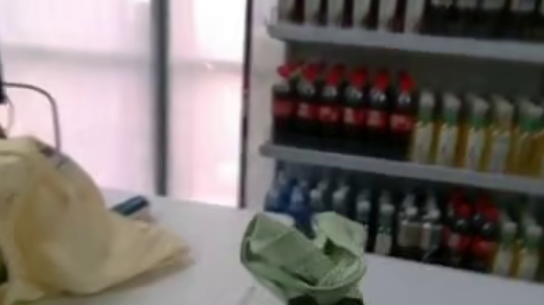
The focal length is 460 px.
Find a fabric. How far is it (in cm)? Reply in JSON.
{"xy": [75, 249], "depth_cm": 46.8}
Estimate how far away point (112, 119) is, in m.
2.28
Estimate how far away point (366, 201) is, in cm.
149.1
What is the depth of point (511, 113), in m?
1.29
